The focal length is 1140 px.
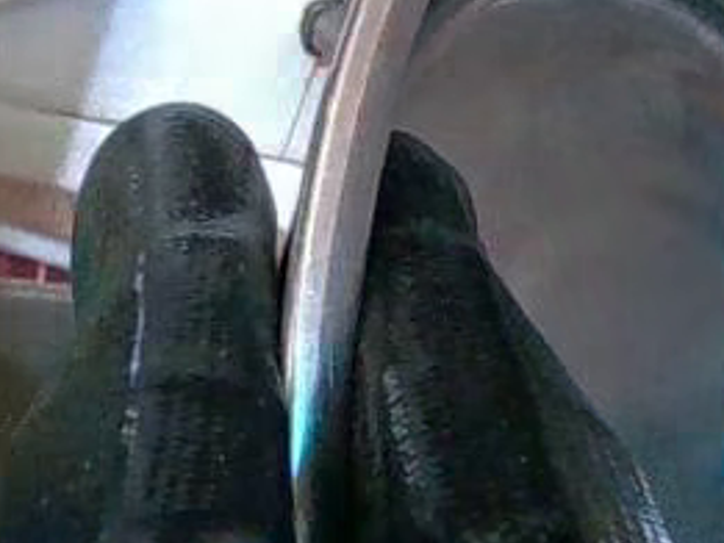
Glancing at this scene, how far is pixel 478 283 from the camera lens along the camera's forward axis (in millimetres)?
76

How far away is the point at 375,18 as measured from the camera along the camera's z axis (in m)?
0.08

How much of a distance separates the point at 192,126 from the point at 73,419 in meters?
0.04

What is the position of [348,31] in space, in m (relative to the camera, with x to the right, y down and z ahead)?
(-0.001, -0.017, 0.080)

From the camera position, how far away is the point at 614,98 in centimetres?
17.1

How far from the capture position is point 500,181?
0.502 ft

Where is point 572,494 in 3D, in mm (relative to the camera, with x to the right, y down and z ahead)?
(11, 12, 64)

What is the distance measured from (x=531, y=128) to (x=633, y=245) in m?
0.03

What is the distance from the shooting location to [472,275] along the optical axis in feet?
0.25

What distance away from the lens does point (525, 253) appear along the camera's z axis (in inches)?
6.17

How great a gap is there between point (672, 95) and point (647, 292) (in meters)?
0.03

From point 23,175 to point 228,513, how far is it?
46.4 centimetres

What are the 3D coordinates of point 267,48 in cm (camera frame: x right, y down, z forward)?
(-4.5, -10.5, 51.8)

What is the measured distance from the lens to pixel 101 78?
0.49 meters

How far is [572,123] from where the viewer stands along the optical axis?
0.540ft

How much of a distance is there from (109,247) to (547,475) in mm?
35

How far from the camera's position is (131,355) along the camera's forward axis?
0.215 feet
